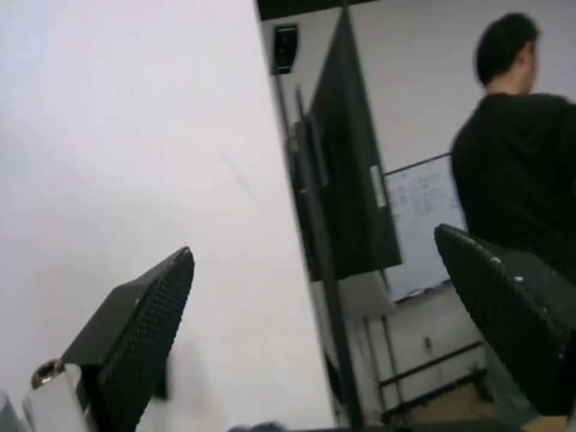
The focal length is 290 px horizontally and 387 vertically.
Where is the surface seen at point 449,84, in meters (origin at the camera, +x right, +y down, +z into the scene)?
(1.651, -1.035, 2.956)

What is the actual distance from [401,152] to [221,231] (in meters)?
2.593

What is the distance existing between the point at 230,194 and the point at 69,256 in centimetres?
35.9

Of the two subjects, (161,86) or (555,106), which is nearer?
(161,86)

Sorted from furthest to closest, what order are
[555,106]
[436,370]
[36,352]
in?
[436,370], [555,106], [36,352]

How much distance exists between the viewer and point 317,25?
291.1 centimetres

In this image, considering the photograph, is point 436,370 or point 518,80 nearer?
point 518,80

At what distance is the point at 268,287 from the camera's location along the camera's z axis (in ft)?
2.297

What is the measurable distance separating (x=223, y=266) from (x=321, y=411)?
0.345m

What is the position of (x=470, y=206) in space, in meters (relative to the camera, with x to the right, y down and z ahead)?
(0.697, -0.041, 1.103)

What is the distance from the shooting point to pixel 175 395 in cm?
64.1

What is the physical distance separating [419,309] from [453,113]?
151.4 centimetres

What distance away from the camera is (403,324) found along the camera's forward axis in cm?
277.8

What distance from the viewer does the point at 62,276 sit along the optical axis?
0.622 m

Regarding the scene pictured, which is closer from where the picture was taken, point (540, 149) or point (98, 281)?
point (98, 281)

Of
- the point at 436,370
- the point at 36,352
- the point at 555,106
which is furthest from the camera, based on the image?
the point at 436,370

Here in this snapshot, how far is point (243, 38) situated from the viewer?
70.1 centimetres

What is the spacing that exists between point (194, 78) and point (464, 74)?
3173 millimetres

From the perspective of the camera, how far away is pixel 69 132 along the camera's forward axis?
0.645m

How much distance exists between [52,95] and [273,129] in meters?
0.496

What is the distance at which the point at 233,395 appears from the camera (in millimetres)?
663

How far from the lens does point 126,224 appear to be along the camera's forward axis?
2.142 feet

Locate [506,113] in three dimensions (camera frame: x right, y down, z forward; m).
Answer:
(0.759, -0.278, 1.000)
